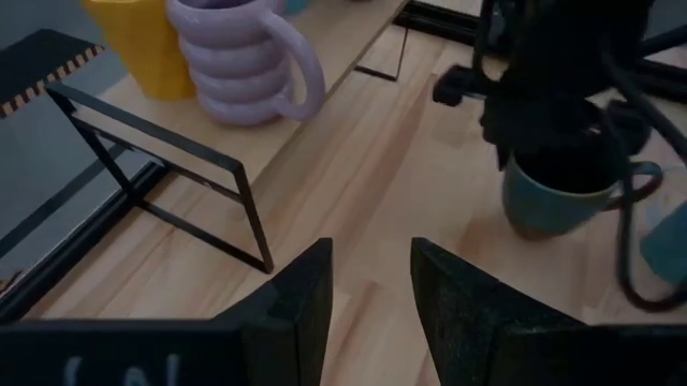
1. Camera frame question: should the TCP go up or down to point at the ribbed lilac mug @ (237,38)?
up
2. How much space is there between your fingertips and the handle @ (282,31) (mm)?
about 191 millimeters
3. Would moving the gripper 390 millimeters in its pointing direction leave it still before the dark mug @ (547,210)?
no
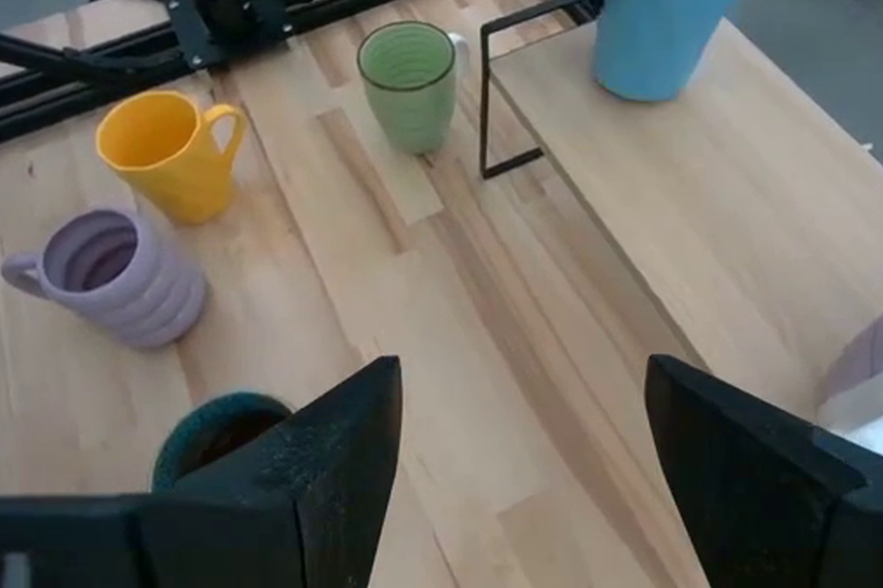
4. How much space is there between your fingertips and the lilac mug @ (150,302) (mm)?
about 428 millimeters
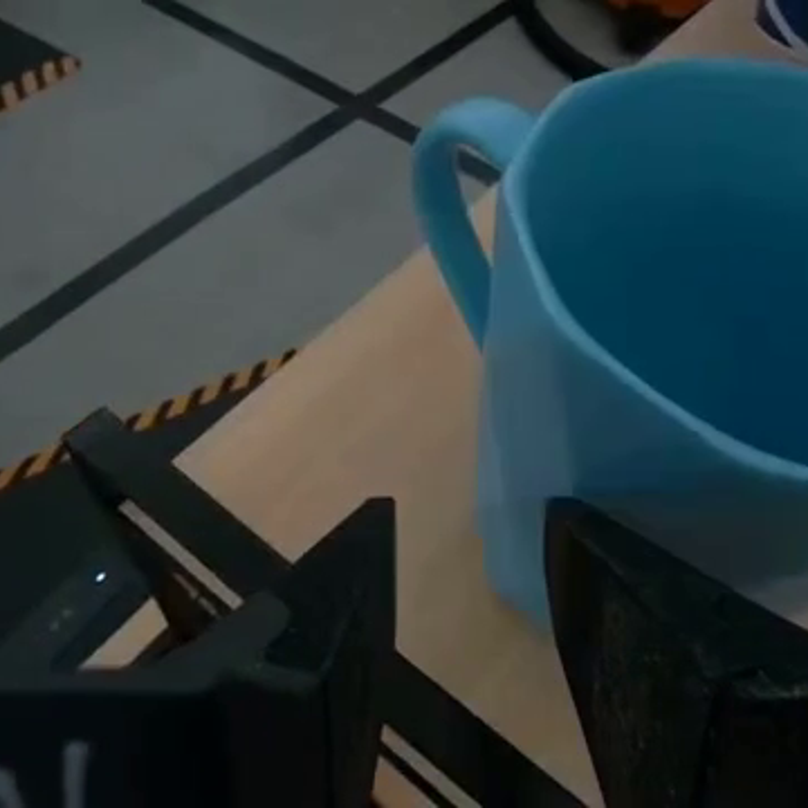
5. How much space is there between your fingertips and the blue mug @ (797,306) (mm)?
about 85 millimeters
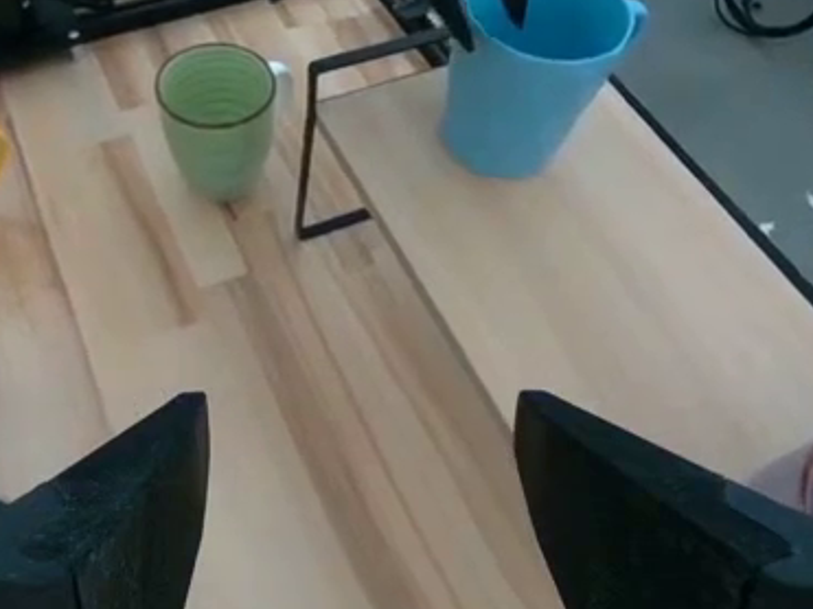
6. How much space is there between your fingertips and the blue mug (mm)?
about 301 millimeters
